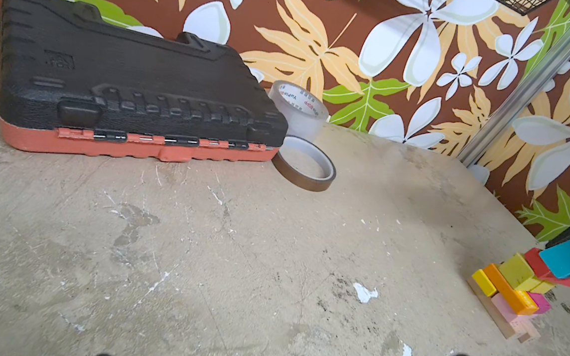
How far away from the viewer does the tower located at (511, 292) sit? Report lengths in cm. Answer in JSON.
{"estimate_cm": 38.3}
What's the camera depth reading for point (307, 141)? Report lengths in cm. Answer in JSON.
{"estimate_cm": 50.0}
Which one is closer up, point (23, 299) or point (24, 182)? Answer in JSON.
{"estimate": "point (23, 299)"}
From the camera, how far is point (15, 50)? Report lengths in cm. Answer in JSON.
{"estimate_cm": 26.2}
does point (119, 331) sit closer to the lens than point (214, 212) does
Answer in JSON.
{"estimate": true}
